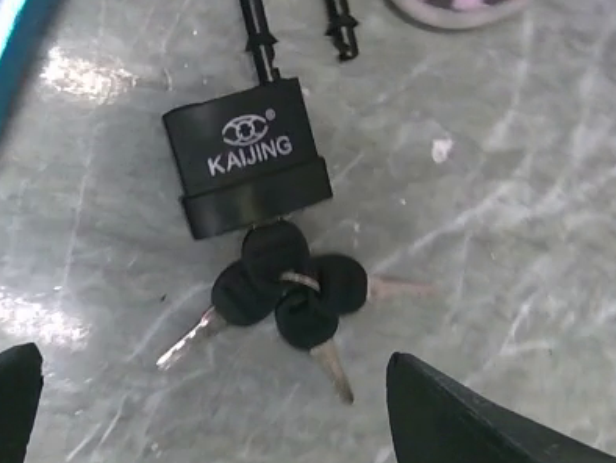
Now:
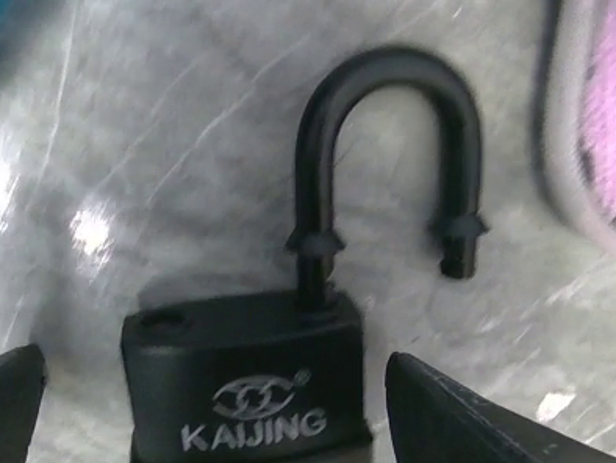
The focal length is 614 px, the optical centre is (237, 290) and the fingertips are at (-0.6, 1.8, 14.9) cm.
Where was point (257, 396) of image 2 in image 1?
[247, 128]
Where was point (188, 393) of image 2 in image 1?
[207, 133]
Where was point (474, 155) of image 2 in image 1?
out of view
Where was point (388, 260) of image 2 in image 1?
[309, 62]
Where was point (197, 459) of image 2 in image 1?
[221, 180]
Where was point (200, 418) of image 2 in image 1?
[217, 150]
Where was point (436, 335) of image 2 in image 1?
[352, 109]
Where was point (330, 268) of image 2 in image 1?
[272, 55]
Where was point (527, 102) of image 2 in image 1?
out of view
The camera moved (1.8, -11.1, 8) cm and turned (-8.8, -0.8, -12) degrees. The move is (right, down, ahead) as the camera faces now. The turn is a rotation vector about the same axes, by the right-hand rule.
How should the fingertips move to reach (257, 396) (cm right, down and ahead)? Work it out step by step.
In image 1: (247, 128)
Lens distortion: small
With the camera's turn undone = (247, 128) rotated by (8.8, 0.8, 12) degrees = (302, 30)
Shift in y = 30 - 396 = -366 px
Pixels from centre = 30 - 290 = -260 px
Depth = (focal length · move down - pixels from centre · move ahead) / shift = (614 · (-11.1) - (-260) · 8) / (-366) = (-6815.4 - (-2080)) / (-366) = -4735.4 / (-366) = 12.9 cm
Right of the camera = (x - centre x) · depth / focal length = (257 - 237) · 12.9 / 614 = 0.4 cm
Down from the camera = (y - centre y) · depth / focal length = (396 - 290) · 12.9 / 614 = 2.2 cm
From the fingertips = (right, down, depth) - fingertips = (0.4, 2.2, 12.9) - (-0.6, 1.8, 14.9) = (1.0, 0.4, -2.0) cm
Between the fingers? maybe
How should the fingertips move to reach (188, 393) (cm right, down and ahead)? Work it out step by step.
In image 1: (207, 133)
Lens distortion: small
With the camera's turn undone = (207, 133) rotated by (8.8, 0.8, 12) degrees = (259, 26)
Shift in y = 26 - 393 = -367 px
Pixels from centre = 26 - 290 = -264 px
Depth = (focal length · move down - pixels from centre · move ahead) / shift = (614 · (-11.1) - (-264) · 8) / (-367) = (-6815.4 - (-2112)) / (-367) = -4703.4 / (-367) = 12.8 cm
Right of the camera = (x - centre x) · depth / focal length = (188 - 237) · 12.8 / 614 = -1.0 cm
Down from the camera = (y - centre y) · depth / focal length = (393 - 290) · 12.8 / 614 = 2.1 cm
From the fingertips = (right, down, depth) - fingertips = (-1.0, 2.1, 12.8) - (-0.6, 1.8, 14.9) = (-0.4, 0.3, -2.1) cm
Between the fingers? maybe
